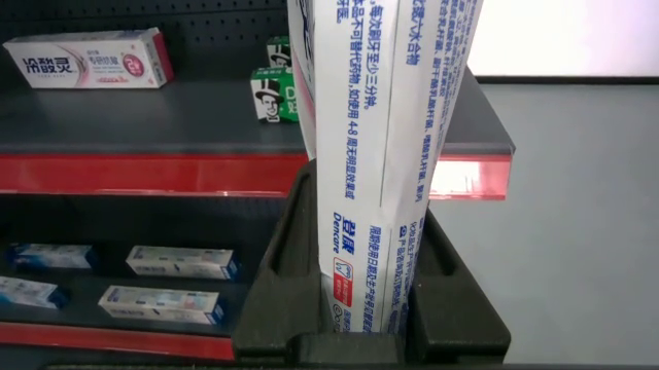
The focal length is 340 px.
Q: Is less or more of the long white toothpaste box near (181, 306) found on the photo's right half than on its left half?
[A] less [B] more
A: [A] less
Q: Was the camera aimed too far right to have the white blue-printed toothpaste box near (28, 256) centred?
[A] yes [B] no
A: [A] yes
